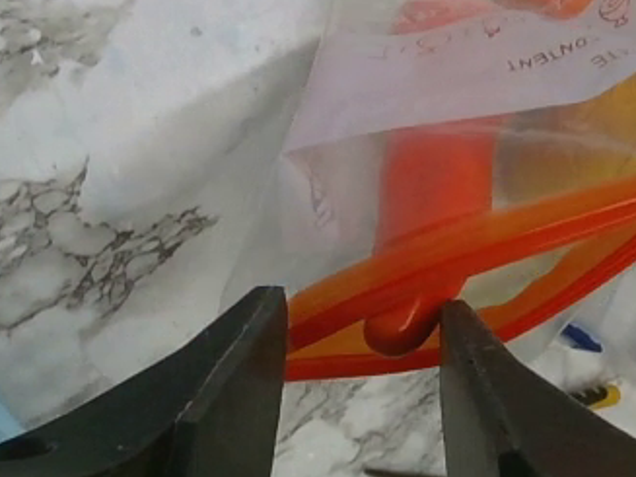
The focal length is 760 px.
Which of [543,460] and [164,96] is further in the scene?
[164,96]

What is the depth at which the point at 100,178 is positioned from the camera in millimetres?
323

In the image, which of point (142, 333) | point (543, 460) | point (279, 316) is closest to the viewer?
point (543, 460)

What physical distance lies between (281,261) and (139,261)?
2.40 inches

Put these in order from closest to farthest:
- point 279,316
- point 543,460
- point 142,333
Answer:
point 543,460 < point 279,316 < point 142,333

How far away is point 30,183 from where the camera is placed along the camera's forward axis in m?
0.314

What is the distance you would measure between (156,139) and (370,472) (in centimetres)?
18.1

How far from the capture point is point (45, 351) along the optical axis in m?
0.314

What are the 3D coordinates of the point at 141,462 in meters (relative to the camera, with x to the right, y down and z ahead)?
(-0.016, 0.020, 0.071)

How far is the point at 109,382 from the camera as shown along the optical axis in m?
0.323

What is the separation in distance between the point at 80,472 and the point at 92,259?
0.268 m

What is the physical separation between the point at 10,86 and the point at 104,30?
0.044 meters

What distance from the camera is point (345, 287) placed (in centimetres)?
15.1

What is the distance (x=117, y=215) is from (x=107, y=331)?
4.8 cm

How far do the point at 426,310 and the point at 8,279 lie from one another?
216mm

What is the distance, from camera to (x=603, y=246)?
14.7cm

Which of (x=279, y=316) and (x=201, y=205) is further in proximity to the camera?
(x=201, y=205)

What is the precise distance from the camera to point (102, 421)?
0.086 metres

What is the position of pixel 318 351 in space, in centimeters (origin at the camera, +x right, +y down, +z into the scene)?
(0.0, 2.3, 15.8)

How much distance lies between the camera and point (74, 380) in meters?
0.318

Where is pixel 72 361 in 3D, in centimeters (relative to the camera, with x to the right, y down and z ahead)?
(-9.8, 4.9, 31.8)

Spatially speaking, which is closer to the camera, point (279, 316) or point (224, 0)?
point (279, 316)

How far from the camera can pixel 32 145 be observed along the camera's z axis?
12.37 inches
